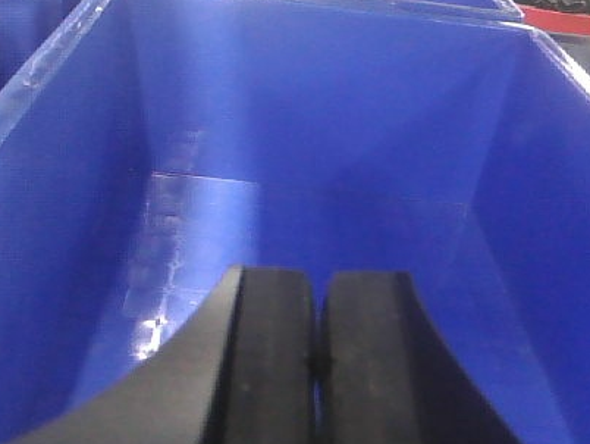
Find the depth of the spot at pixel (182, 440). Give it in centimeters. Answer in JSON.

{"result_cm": 7.3}

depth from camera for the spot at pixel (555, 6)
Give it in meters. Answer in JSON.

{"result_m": 2.129}

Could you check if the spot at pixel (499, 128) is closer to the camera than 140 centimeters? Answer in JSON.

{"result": true}

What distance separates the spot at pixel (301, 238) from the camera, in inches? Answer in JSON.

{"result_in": 22.2}

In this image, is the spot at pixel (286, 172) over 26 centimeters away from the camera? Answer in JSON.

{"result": true}

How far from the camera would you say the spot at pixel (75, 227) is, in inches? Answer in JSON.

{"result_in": 17.4}

